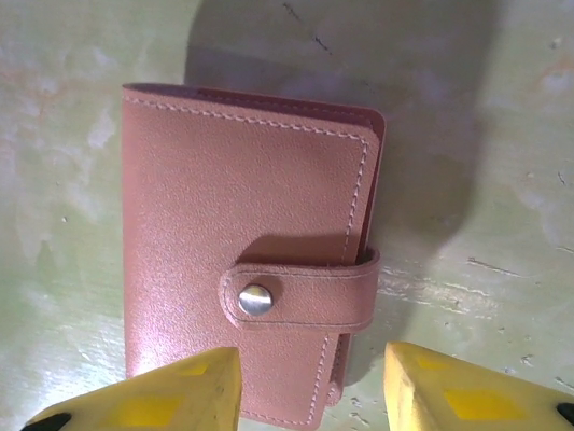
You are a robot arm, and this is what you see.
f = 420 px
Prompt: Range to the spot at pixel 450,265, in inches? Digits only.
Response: 5.1

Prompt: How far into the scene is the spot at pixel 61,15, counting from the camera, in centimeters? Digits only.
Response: 13.5

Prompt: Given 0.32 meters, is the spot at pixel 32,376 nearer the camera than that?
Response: Yes

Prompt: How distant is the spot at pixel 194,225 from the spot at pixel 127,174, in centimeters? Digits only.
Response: 2.5

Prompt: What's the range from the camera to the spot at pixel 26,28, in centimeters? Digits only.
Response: 14.0

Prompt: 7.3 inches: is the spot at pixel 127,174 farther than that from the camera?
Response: No

